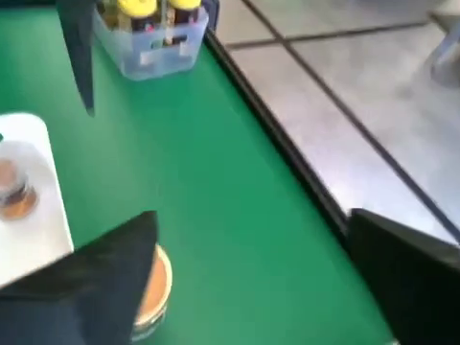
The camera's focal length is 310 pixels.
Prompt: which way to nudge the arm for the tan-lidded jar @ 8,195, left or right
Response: Left.

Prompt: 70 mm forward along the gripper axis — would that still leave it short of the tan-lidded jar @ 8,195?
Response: Yes.

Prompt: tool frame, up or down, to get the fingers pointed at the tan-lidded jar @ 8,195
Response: Down.

